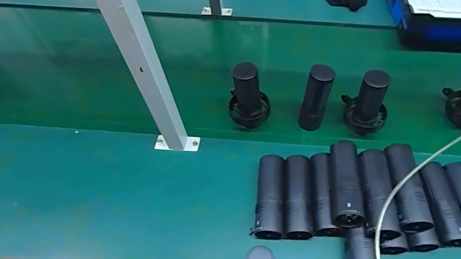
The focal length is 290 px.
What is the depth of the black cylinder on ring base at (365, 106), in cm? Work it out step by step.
Endpoints: (368, 70), (368, 134)
True size ≈ 14.6 cm
Size in pixels = 134 - 70 = 64 px
Depth = focal length * true size / size in pixels = 290 * 14.6 / 64 = 66.2 cm
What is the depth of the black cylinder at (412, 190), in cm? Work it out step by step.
Endpoints: (394, 144), (419, 232)
True size ≈ 17.3 cm
Size in pixels = sqrt((419 - 394)^2 + (232 - 144)^2) = 91 px
Depth = focal length * true size / size in pixels = 290 * 17.3 / 91 = 55.1 cm
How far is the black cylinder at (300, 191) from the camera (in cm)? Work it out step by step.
Endpoints: (298, 154), (298, 239)
True size ≈ 17.3 cm
Size in pixels = 239 - 154 = 85 px
Depth = focal length * true size / size in pixels = 290 * 17.3 / 85 = 59.0 cm
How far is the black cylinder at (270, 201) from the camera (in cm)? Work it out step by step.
Endpoints: (269, 154), (267, 239)
True size ≈ 17.2 cm
Size in pixels = sqrt((269 - 267)^2 + (239 - 154)^2) = 85 px
Depth = focal length * true size / size in pixels = 290 * 17.2 / 85 = 58.7 cm
